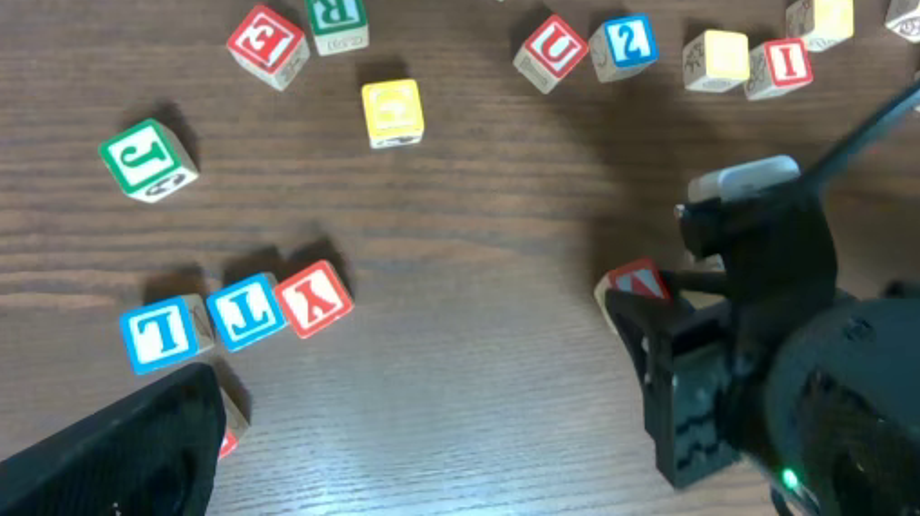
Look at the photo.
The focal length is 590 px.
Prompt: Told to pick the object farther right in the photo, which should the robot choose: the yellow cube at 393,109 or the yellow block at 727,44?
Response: the yellow block

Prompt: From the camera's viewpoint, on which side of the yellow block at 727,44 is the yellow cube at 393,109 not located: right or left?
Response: right

